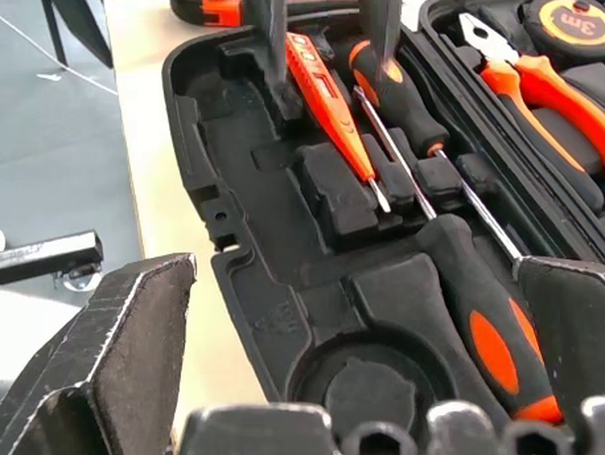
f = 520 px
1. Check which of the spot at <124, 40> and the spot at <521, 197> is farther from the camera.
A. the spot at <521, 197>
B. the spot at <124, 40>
B
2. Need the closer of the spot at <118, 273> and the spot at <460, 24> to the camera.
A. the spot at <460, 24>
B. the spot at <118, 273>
B
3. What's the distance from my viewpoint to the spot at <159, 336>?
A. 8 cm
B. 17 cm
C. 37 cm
A
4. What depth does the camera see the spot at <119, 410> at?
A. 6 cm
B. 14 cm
A
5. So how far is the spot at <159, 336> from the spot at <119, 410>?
2 cm
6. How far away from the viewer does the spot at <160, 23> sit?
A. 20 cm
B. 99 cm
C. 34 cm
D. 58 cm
C
